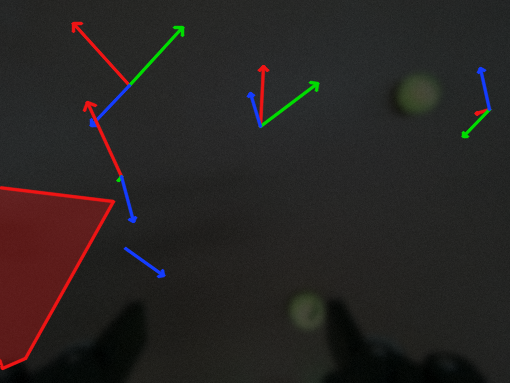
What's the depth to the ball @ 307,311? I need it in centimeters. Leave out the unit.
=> 58.8
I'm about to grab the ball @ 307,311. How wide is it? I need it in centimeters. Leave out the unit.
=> 6.9
